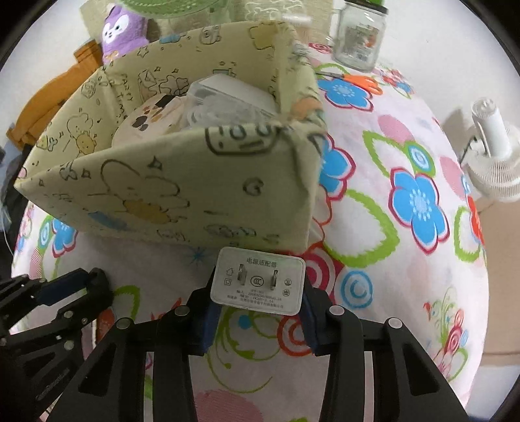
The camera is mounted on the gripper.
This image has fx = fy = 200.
Operator: Give the white power adapter's coordinates in the camera frame, in meters, with axes x right, y down, z forward.
Robot: (-0.002, 0.025, 0.084)
